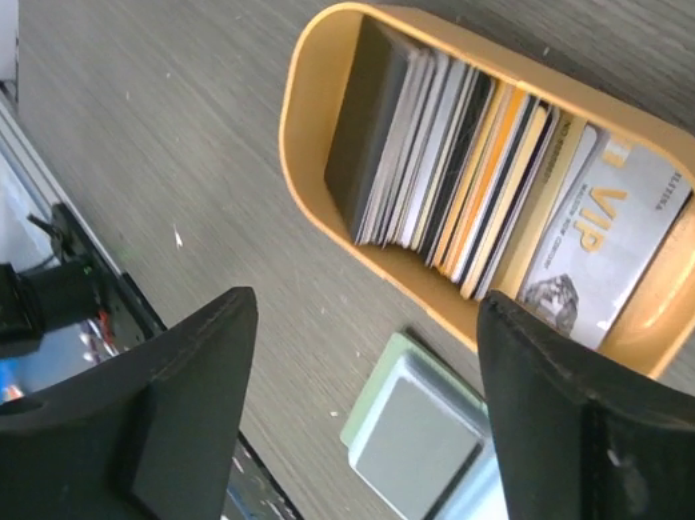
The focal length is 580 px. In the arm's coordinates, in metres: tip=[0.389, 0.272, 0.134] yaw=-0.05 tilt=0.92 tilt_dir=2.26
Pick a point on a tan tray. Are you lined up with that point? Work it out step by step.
Tan tray: at (694, 263)
Where the gripper would land if lowered vertically: (541, 228)
Offset right in the image ≈ 0.054 m
Offset up in the image ≈ -0.004 m
Image right, in the arm's axes = (cos(yaw), sin(yaw)) = (cos(-0.05), sin(-0.05)) = (0.999, -0.050)
Image up, in the arm's axes = (-sin(yaw), cos(yaw)) = (0.050, 0.999)
Move = offset right × image right + offset up × image up = 0.054 × (0.999, -0.050) + (-0.004) × (0.050, 0.999) = (0.054, -0.007) m
New position = tip + move = (0.389, 0.272) + (0.054, -0.007) = (0.443, 0.265) m
Length of the move = √(0.054² + (-0.007)²) = 0.054 m
Lined up (within 0.02 m)? 0.054 ≥ 0.02, so no
